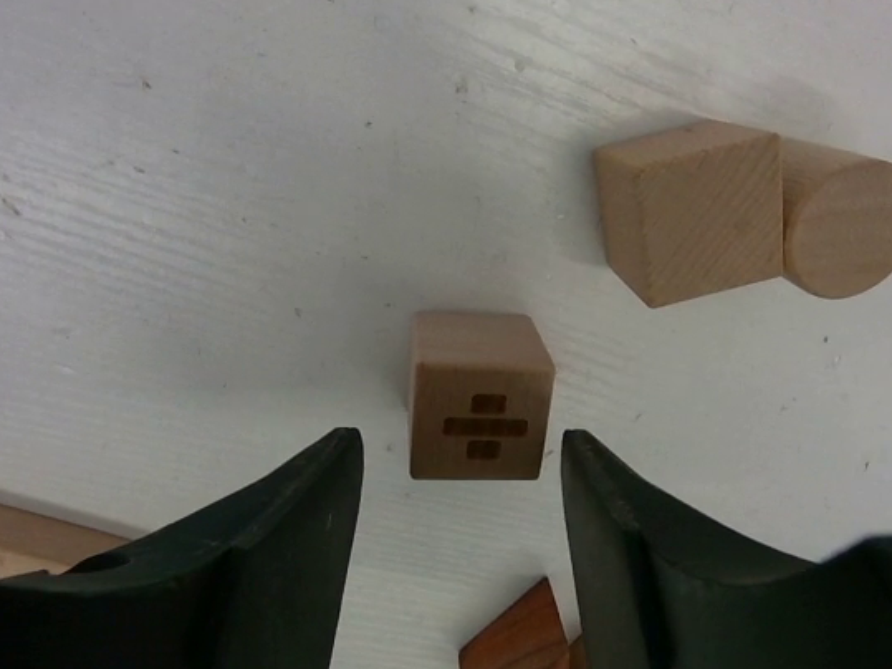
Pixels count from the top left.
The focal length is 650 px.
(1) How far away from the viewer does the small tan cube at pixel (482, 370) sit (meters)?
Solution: 0.135 meters.
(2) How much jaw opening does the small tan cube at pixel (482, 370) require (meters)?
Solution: roughly 0.030 meters
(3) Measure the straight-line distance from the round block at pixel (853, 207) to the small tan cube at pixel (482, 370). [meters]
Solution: roughly 0.083 meters
